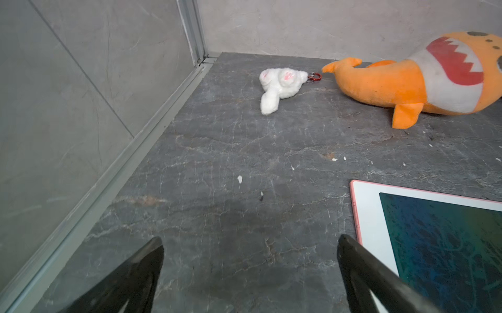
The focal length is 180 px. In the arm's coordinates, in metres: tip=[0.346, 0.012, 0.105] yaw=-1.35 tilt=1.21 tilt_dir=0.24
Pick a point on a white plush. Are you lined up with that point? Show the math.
White plush: at (281, 82)
Spot straight below the gripper: (255, 279)
Gap right in the picture ≈ 0.050 m
Gap up in the picture ≈ 0.249 m
Picture right, in the arm's axes = (cos(yaw), sin(yaw)) = (cos(-1.35), sin(-1.35)) = (0.219, -0.976)
Picture up, in the arm's axes = (-sin(yaw), cos(yaw)) = (0.976, 0.219)
Move = gap right × picture right + gap up × picture up = 0.050 × (0.219, -0.976) + 0.249 × (0.976, 0.219) = (0.254, 0.006) m
Target = tip + move = (0.346, 0.012) + (0.254, 0.006) = (0.600, 0.018) m
Length of the move = √(0.254² + 0.006²) = 0.254 m
Lined up (within 0.02 m)? 0.254 ≥ 0.02, so no
